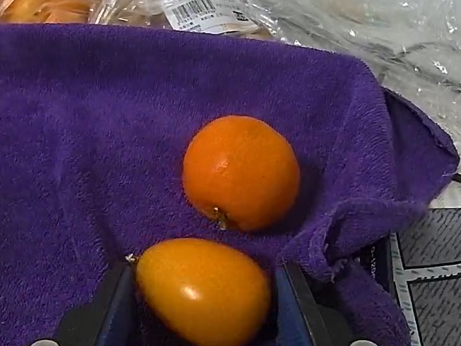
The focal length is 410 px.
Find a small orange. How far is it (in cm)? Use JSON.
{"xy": [241, 172], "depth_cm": 12.8}
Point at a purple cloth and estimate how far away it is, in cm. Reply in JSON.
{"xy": [33, 149], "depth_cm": 18.0}
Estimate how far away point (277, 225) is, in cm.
14.6
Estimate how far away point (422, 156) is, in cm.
16.9
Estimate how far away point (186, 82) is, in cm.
19.5
